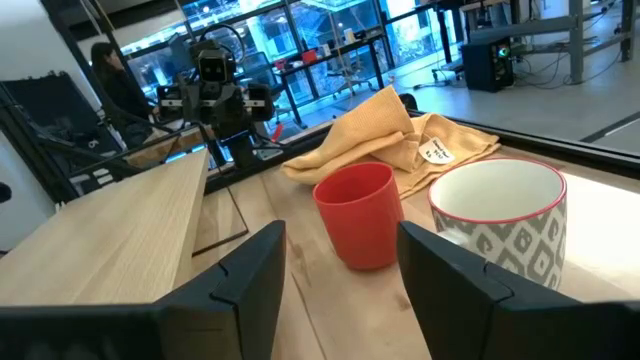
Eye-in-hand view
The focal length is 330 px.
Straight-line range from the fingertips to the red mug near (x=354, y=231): 20.7 centimeters.
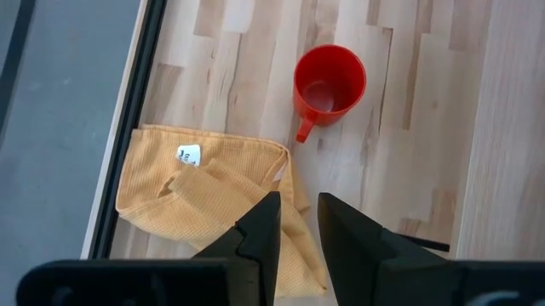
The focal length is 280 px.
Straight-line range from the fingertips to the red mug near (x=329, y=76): 32.1 centimeters.
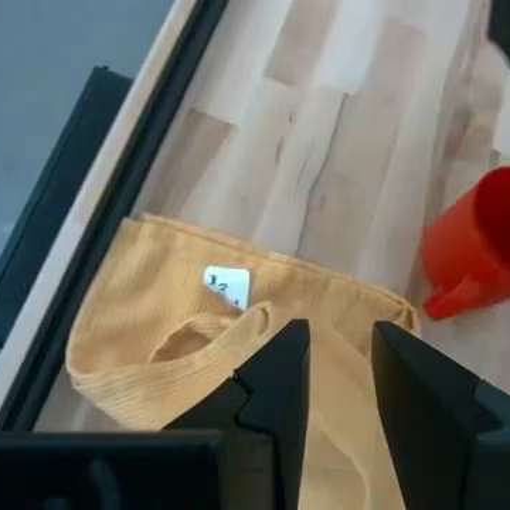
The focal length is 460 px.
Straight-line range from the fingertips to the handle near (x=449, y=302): 26.3 centimeters.
